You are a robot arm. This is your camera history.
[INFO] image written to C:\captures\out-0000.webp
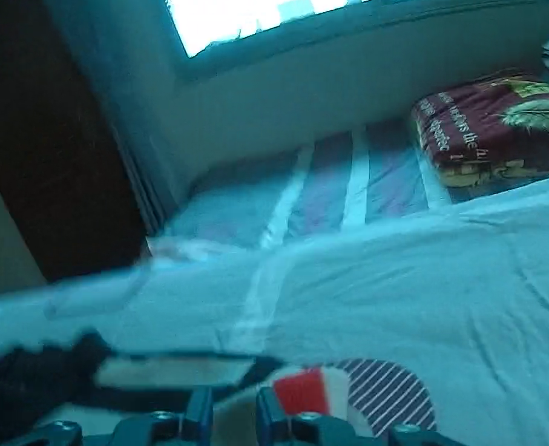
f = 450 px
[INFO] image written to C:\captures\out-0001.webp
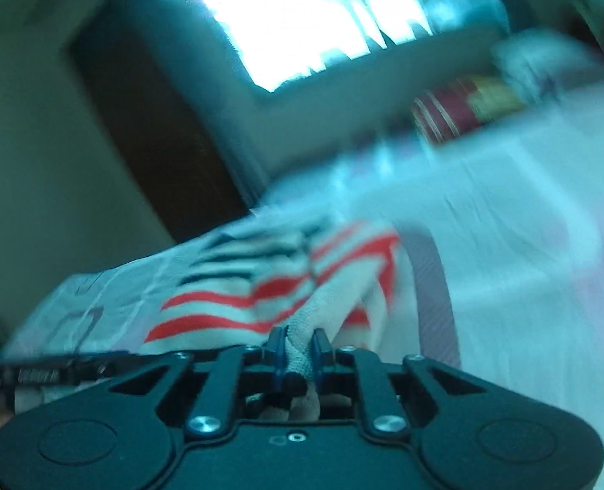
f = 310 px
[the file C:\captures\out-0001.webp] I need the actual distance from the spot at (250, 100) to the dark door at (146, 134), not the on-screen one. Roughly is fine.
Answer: about 80 cm
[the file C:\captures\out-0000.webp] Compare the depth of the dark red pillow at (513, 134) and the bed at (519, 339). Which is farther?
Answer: the dark red pillow
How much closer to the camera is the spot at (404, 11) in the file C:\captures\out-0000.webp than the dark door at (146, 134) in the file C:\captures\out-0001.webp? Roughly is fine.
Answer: 40 cm
